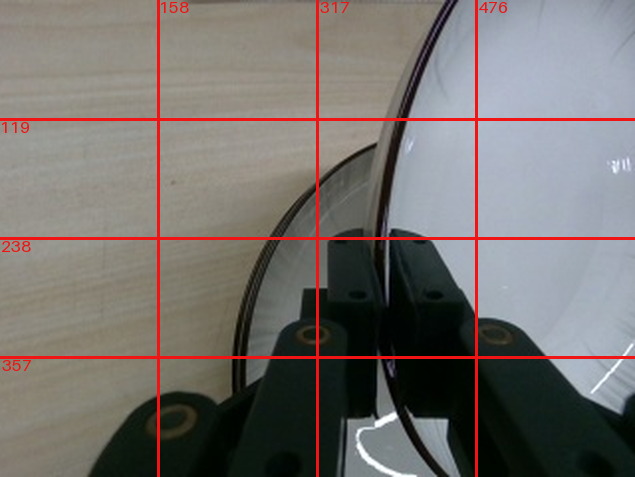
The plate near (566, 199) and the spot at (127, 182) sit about 6.7 inches from each other.
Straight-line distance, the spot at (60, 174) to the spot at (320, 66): 4.8 inches.
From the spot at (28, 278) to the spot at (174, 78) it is 3.7 inches.
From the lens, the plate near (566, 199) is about 6.3 inches away.
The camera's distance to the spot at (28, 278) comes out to 6.1 inches.
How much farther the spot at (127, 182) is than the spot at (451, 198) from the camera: 1.4 inches.
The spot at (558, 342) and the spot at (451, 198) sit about 3.2 inches from each other.
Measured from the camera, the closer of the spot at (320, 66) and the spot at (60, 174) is the spot at (60, 174).
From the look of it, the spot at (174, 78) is 7.1 inches from the camera.
